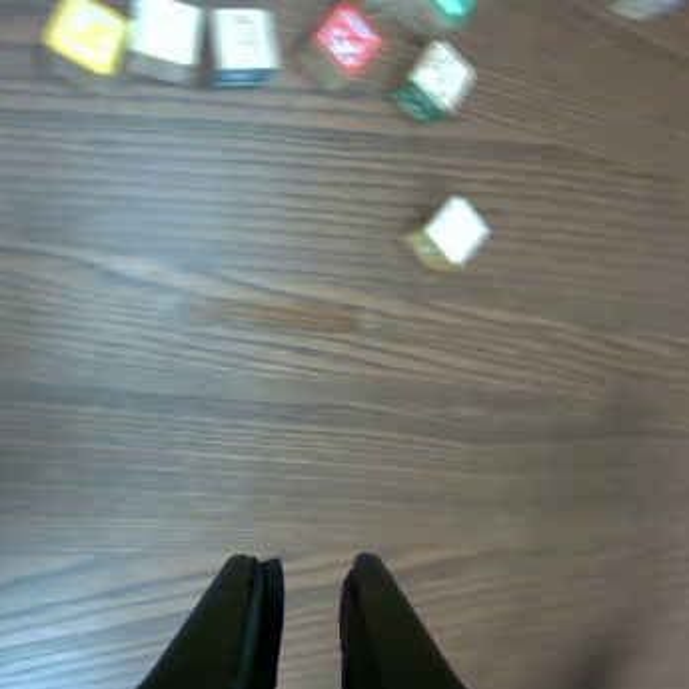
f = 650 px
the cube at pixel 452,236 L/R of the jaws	Right.
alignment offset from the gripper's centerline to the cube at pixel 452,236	10cm right, 3cm down.
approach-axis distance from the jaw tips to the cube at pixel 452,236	31cm.
